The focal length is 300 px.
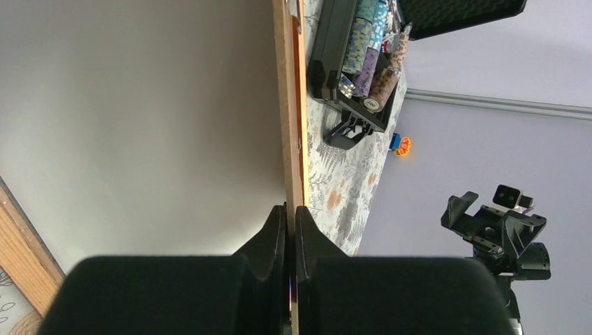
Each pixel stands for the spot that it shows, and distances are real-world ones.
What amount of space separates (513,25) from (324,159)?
520 millimetres

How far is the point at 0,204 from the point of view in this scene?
0.531 ft

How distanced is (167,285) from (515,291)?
1.064 metres

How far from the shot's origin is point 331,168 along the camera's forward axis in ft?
1.961

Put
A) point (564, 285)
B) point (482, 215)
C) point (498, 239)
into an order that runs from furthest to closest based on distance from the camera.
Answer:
point (564, 285) → point (482, 215) → point (498, 239)

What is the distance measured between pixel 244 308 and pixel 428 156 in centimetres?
106.6

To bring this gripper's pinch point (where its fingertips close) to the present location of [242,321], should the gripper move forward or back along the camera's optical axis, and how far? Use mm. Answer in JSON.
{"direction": "back", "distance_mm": 113}

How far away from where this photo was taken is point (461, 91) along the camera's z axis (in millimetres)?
959

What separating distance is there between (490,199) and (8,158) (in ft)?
3.455

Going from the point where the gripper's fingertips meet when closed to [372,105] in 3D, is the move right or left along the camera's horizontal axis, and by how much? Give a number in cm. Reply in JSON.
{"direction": "right", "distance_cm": 12.8}

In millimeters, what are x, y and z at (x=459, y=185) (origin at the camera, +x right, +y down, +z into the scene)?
(514, 48, 946)

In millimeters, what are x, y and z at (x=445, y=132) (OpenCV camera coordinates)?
(493, -129, 997)

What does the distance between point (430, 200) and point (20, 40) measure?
1.013 meters

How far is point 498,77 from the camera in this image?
32.60 inches

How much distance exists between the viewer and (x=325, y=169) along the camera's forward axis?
0.570 metres

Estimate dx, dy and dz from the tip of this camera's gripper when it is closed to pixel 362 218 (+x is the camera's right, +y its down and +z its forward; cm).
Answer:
(19.8, 12.4, 75.4)

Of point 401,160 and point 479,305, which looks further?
point 401,160

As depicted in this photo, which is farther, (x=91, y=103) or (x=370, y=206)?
(x=370, y=206)

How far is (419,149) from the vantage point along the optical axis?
1.018 meters

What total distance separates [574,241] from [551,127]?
327 mm

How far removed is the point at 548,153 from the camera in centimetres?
87.0

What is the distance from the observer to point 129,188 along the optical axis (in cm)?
21.2

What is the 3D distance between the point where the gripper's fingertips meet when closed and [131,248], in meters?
0.148

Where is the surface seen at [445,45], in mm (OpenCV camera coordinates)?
(384, -326, 771)

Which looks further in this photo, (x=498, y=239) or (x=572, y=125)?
(x=572, y=125)

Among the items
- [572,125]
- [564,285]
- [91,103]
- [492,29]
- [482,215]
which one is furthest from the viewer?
[572,125]

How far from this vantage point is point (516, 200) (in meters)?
0.575
